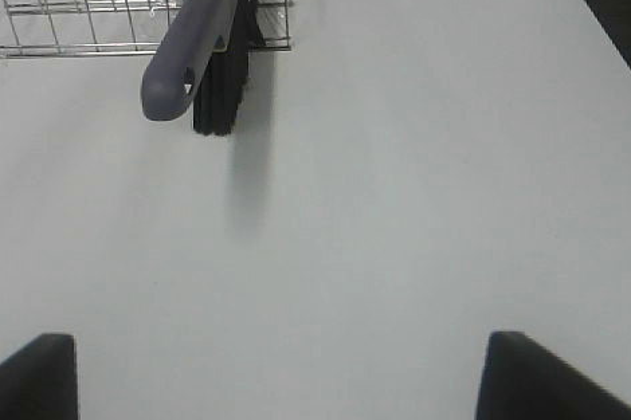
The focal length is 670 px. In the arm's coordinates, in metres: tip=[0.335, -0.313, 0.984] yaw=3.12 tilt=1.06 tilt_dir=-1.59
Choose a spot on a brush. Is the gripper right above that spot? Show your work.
Brush: at (199, 22)
Spot straight below the gripper: below the picture
Error right in the picture: about -0.046 m
Error up in the picture: about 0.335 m
Picture right, in the arm's axes = (cos(yaw), sin(yaw)) = (cos(3.12), sin(3.12)) = (-1.000, 0.022)
Picture up, in the arm's axes = (-sin(yaw), cos(yaw)) = (-0.022, -1.000)
Move = error right * picture right + error up * picture up = -0.046 * (-1.000, 0.022) + 0.335 * (-0.022, -1.000) = (0.039, -0.336) m
New position = tip + move = (0.335, -0.313) + (0.039, -0.336) = (0.374, -0.649) m
Distance to move = sqrt(0.039^2 + (-0.336)^2) = 0.338 m
Lined up (within 0.02 m)? 0.338 >= 0.02, so no
